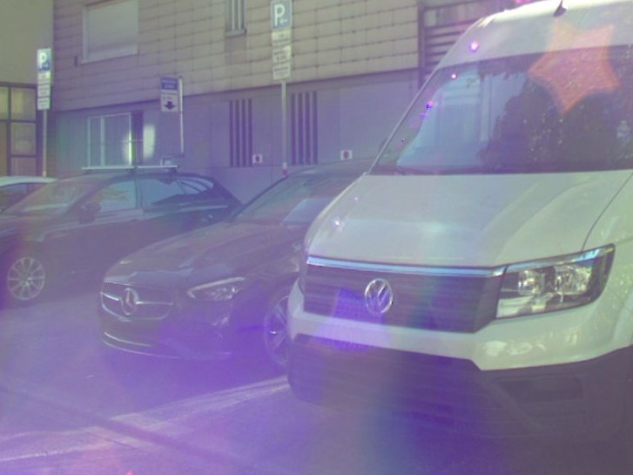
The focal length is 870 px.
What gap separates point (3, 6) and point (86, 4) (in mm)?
2100

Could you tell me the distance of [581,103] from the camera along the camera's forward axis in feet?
17.6

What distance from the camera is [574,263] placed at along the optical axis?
3.79 meters

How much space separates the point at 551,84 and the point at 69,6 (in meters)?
18.7

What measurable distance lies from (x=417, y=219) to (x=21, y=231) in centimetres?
702

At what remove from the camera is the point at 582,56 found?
4.98 m

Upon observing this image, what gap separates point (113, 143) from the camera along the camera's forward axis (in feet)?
69.9

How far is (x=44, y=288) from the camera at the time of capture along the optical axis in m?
10.3

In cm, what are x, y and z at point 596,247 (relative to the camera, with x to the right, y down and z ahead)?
(121, 4, 368)

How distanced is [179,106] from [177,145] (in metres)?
1.35

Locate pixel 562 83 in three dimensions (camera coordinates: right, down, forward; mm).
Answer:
(1743, -1058, 5987)

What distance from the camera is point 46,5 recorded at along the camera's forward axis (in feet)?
74.5

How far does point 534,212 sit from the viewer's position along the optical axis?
3898 mm

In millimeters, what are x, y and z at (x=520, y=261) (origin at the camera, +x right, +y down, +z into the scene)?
(890, 95, 3760)

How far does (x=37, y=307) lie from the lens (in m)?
10.1

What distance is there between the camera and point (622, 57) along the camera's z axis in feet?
16.4

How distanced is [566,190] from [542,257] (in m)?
0.38
